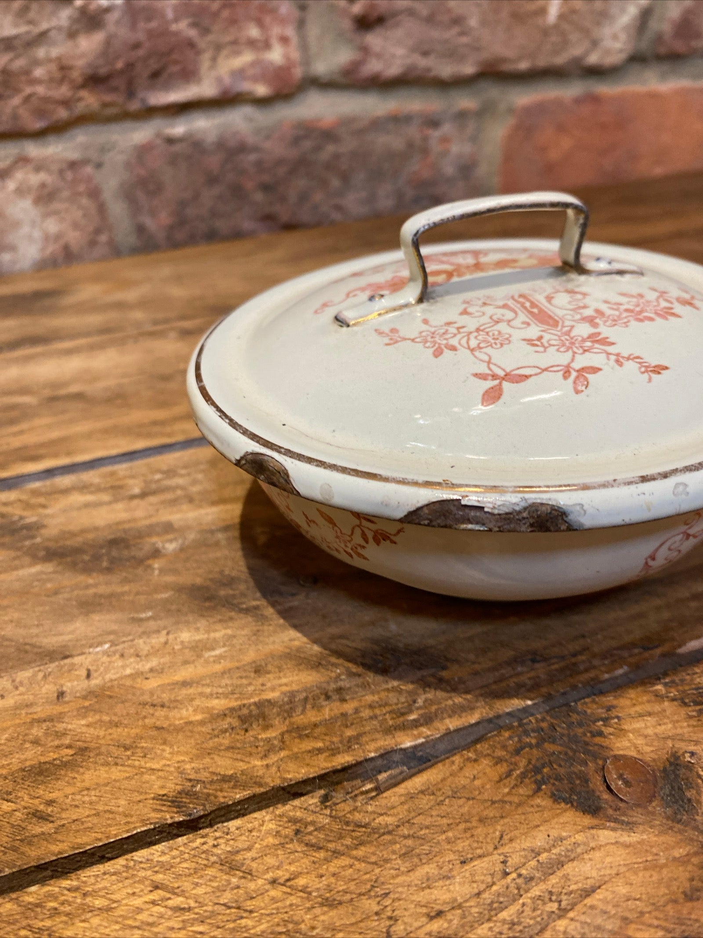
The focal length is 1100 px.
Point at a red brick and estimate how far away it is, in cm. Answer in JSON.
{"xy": [298, 174], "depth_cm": 63.9}
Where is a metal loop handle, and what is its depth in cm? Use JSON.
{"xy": [457, 215], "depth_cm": 32.5}
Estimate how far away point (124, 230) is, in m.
0.62
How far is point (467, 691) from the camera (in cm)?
30.5
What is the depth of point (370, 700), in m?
0.30
